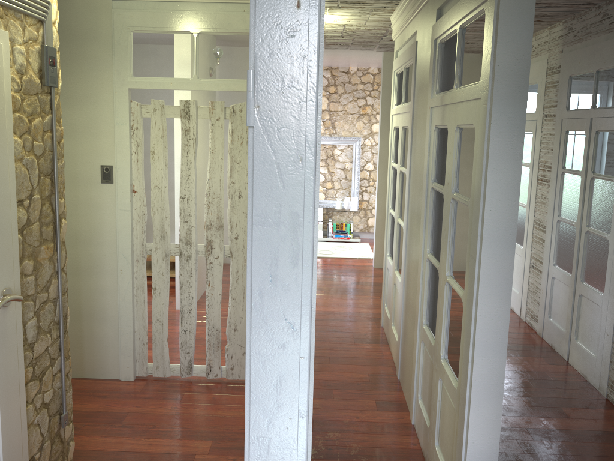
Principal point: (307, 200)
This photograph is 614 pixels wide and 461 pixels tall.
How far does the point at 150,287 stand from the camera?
20.8ft

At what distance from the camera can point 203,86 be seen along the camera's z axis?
3.73 meters

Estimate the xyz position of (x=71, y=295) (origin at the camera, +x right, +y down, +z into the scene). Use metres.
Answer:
(-1.77, 0.70, 3.97)

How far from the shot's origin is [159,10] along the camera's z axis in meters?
3.68

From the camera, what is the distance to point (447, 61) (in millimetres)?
3253

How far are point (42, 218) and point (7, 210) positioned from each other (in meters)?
0.33

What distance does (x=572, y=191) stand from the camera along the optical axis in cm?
462

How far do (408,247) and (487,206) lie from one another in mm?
1827

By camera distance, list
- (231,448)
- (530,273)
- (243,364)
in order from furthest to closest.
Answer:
1. (530,273)
2. (243,364)
3. (231,448)

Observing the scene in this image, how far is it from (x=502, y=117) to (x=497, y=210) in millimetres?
375

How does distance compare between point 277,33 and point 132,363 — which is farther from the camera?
point 132,363

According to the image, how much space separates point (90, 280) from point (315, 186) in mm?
3447

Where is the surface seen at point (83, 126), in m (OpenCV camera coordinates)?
(-1.60, -0.53, 3.80)

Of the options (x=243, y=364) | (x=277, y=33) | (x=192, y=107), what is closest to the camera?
(x=277, y=33)

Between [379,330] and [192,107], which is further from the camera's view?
[379,330]

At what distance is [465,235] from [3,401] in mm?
6320

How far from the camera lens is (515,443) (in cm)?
336

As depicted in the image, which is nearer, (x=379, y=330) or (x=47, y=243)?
(x=47, y=243)

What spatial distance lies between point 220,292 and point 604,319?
2912 millimetres

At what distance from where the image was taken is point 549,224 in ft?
16.5

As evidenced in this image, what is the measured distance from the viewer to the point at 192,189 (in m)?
3.88

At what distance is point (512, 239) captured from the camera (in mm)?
2179

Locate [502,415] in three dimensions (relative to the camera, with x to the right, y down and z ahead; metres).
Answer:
(1.36, 1.49, 3.69)
